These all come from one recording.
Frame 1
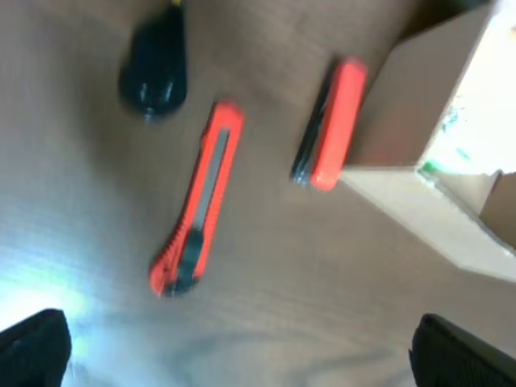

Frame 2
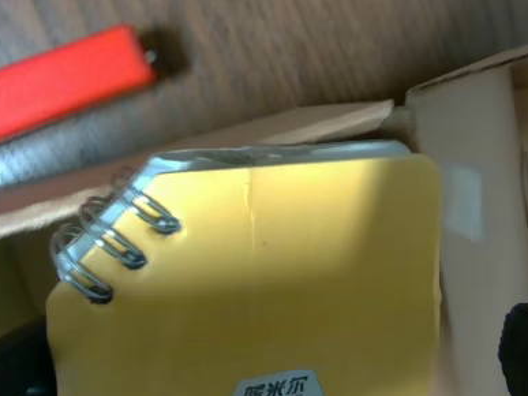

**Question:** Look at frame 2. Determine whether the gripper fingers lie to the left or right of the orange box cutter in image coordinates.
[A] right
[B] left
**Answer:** A

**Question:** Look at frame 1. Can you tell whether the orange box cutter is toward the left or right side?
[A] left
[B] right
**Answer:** A

